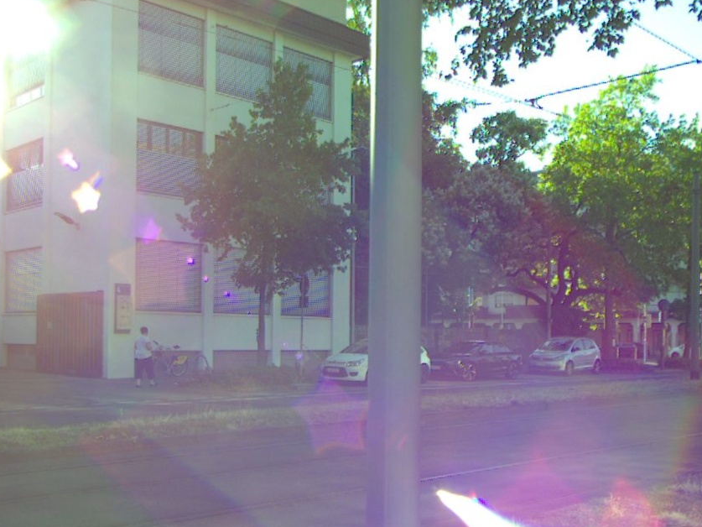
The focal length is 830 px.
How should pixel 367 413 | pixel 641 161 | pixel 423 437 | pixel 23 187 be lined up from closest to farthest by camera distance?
pixel 367 413
pixel 423 437
pixel 23 187
pixel 641 161

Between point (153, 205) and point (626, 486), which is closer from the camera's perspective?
point (626, 486)

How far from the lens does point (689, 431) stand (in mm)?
13099

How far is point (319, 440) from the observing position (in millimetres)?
11280

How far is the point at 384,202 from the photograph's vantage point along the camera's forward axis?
12.1 ft

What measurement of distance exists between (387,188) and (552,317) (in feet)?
141

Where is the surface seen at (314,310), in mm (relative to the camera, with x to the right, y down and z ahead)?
(-1487, 1776, 32113)

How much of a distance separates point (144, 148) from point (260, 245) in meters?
6.00

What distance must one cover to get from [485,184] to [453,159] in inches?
296

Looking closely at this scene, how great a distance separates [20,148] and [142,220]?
8392mm

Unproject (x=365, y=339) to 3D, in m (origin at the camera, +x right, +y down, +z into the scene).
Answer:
(0.06, 0.32, 3.65)

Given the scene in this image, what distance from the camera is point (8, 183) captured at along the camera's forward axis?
3066cm

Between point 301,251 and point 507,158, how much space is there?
1974 cm

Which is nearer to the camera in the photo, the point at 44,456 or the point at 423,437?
the point at 44,456

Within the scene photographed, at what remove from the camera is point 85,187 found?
85.7ft

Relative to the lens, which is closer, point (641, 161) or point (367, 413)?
point (367, 413)

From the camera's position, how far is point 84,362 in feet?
83.5

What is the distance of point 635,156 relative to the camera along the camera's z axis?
1593 inches

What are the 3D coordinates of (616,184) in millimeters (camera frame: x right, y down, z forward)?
(11309, -3202, 37331)

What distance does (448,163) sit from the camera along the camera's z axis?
37.4 m

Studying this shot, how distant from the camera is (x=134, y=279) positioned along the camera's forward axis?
2620 centimetres

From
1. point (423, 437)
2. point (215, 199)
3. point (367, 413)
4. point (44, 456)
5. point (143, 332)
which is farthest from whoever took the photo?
point (143, 332)

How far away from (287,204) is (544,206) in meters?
19.0
